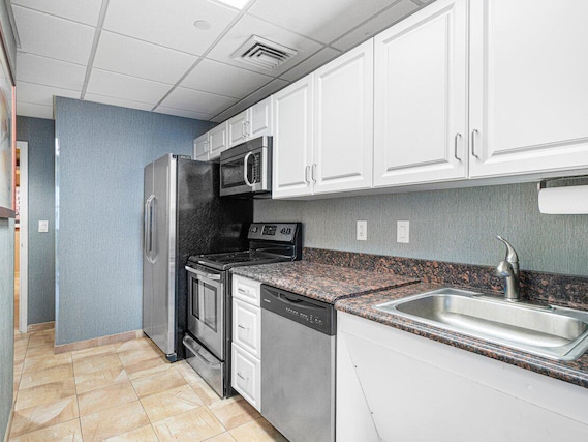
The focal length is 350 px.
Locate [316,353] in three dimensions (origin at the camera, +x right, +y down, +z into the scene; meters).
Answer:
(0.10, 0.59, 1.54)

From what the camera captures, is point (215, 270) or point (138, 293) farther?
point (138, 293)

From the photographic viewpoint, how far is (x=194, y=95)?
9.97 feet

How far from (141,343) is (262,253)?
1.55m

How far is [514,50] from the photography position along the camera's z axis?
3.79ft

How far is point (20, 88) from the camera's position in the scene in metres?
2.91

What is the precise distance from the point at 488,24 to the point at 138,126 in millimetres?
3169

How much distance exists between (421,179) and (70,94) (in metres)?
3.10

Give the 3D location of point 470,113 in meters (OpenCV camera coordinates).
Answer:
(0.66, -0.40, 1.28)

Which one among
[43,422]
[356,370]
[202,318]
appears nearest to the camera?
[356,370]

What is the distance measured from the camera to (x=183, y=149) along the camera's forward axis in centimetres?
371

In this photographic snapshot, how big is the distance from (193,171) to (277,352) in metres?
1.74

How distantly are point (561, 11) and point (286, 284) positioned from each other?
4.77 ft

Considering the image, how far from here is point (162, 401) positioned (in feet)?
7.43

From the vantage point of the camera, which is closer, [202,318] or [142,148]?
[202,318]

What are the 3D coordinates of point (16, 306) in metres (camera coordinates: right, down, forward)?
(-3.58, 1.11, 4.53)

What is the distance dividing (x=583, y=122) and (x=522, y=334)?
0.79 meters

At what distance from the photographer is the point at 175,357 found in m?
2.86

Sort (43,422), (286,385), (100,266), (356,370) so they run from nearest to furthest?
1. (356,370)
2. (286,385)
3. (43,422)
4. (100,266)

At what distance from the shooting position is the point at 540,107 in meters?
1.10

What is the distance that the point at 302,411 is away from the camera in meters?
1.63

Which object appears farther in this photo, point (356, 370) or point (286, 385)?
point (286, 385)

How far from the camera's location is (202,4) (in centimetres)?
175
